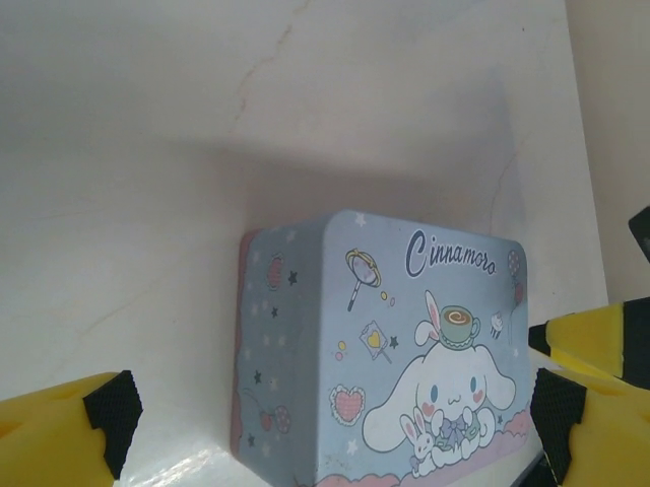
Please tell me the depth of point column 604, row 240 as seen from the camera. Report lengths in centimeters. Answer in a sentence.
The distance between the lens and point column 604, row 240 is 60.3 cm.

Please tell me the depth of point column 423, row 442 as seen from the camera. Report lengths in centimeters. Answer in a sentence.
The distance between the lens and point column 423, row 442 is 18.4 cm.

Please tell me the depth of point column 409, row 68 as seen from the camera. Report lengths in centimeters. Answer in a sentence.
The distance between the lens and point column 409, row 68 is 32.3 cm.

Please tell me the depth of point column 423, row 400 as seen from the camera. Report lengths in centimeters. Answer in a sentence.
The distance between the lens and point column 423, row 400 is 18.6 cm.

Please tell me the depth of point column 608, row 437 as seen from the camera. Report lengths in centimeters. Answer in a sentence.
The distance between the lens and point column 608, row 437 is 7.0 cm.

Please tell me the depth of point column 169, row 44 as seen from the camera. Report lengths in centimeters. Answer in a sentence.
The distance between the lens and point column 169, row 44 is 19.9 cm.

